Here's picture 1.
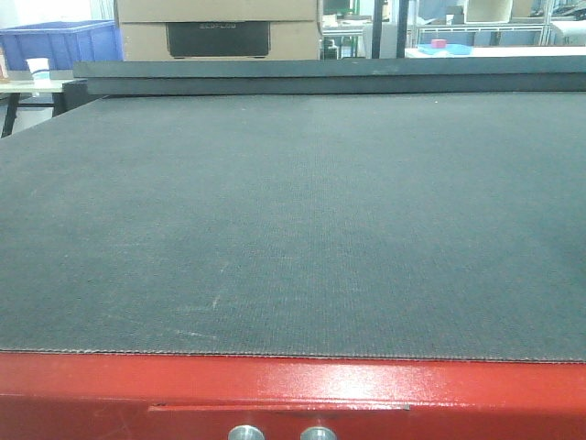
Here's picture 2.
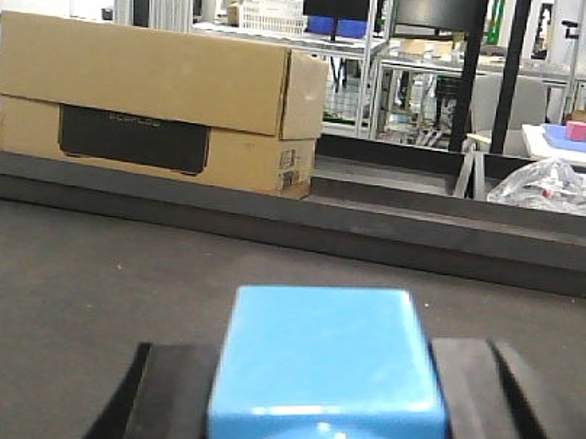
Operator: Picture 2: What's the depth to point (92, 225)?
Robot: 107.2 cm
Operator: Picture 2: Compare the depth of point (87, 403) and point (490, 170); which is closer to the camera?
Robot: point (87, 403)
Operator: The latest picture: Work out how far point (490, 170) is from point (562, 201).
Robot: 23.4 cm
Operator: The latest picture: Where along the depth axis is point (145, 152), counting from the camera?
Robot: 108.4 cm
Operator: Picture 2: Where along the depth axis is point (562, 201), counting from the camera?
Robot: 158.1 cm
